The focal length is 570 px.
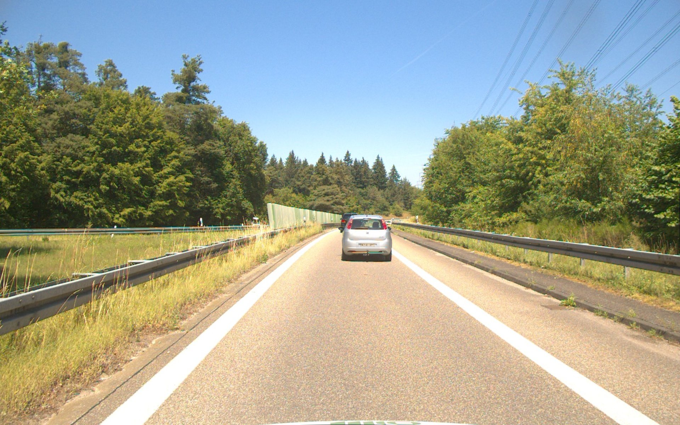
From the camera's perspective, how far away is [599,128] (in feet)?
83.4

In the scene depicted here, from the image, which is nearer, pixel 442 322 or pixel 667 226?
pixel 442 322

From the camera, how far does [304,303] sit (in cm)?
981

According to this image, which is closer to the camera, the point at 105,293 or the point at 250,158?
the point at 105,293

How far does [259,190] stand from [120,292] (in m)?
69.3

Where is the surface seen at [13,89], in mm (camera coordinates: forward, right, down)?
(11664, -6775, -2319)

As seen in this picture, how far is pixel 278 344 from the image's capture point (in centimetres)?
674

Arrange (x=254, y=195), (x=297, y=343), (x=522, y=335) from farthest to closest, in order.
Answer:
(x=254, y=195), (x=522, y=335), (x=297, y=343)

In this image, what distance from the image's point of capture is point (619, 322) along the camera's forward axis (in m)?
8.32

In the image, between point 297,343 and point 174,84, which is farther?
point 174,84

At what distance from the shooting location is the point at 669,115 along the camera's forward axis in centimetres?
2371

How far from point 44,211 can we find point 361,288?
193ft

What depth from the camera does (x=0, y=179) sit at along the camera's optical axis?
2072 inches

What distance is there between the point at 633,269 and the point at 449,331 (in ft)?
16.2

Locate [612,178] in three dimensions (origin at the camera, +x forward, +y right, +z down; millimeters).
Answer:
(25585, 11934, -1300)

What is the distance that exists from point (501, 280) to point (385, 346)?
7682 mm

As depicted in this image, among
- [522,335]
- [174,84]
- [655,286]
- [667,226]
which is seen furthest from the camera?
[174,84]

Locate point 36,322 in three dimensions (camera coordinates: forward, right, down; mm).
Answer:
(5410, -2925, 1027)

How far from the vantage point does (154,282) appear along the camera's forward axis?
953 cm

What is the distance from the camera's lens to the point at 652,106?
3397 centimetres

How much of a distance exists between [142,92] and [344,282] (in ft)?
216

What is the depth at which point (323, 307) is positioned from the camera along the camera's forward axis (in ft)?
30.9

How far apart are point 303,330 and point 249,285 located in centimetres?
475
